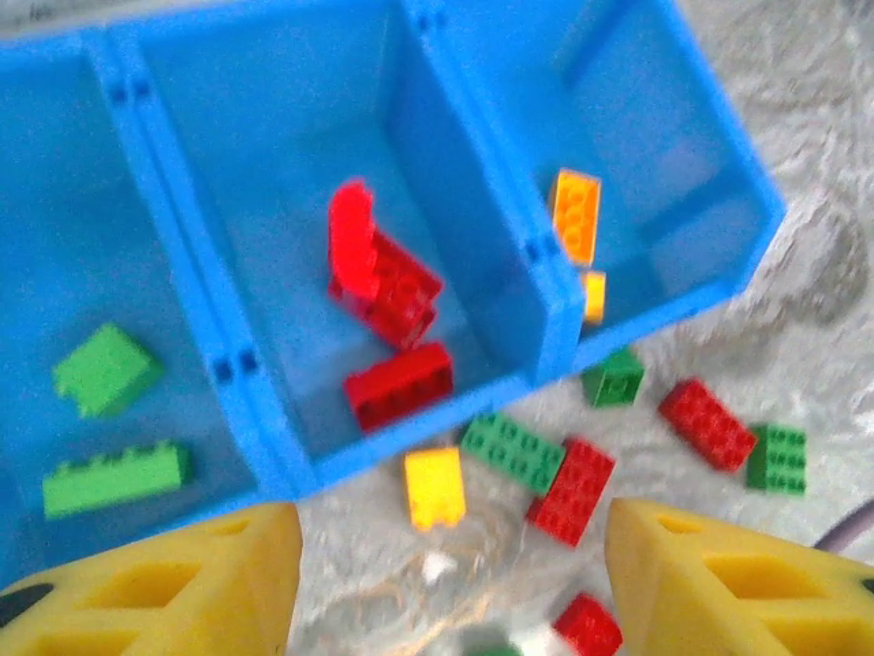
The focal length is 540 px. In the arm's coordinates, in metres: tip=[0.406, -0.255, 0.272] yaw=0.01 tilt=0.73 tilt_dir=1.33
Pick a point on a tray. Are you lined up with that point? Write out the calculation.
Tray: at (232, 362)
Where the gripper would land, going straight down: (365, 487)
Error right in the image ≈ -0.064 m
Error up in the image ≈ 0.054 m
Image right, in the arm's axes = (cos(yaw), sin(yaw)) = (cos(0.01), sin(0.01)) = (1.000, 0.010)
Image up, in the arm's axes = (-sin(yaw), cos(yaw)) = (-0.010, 1.000)
Move = error right · image right + error up · image up = -0.064 · (1.000, 0.010) + 0.054 · (-0.010, 1.000) = (-0.065, 0.053) m
Goal = tip + move = (0.406, -0.255) + (-0.065, 0.053) = (0.341, -0.202) m
Distance to move = √((-0.065)² + 0.053²) = 0.084 m
Lined up (within 0.02 m)? 0.084 ≥ 0.02, so no
